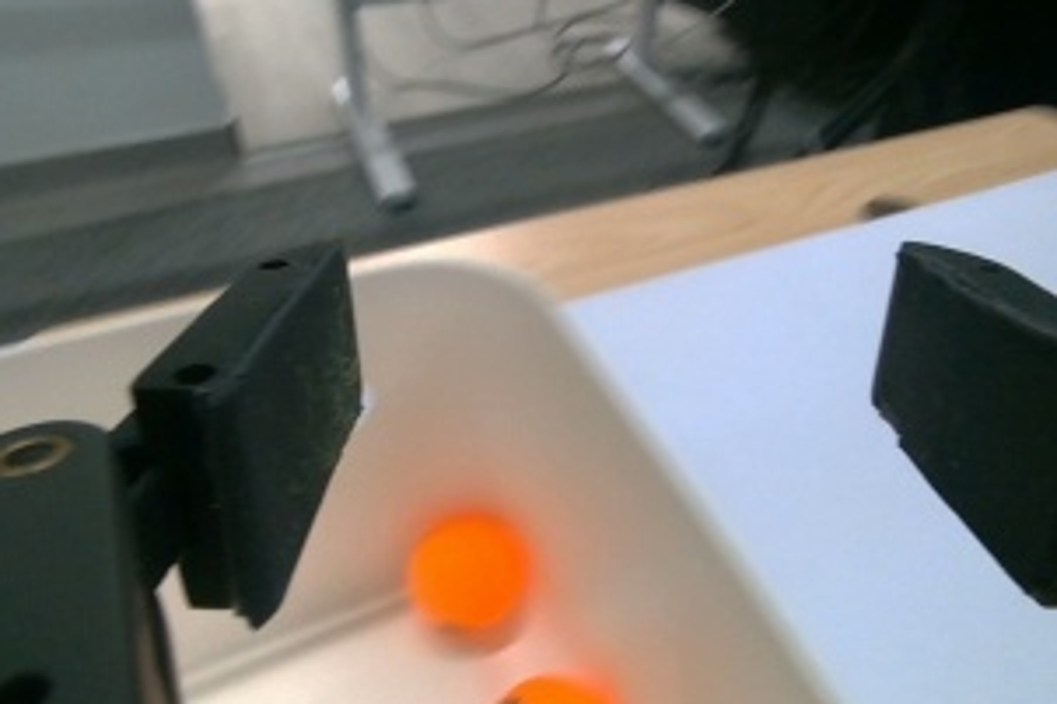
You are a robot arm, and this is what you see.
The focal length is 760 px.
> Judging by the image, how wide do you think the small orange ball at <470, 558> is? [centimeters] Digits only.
4.3
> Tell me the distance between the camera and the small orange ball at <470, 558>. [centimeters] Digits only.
27.4
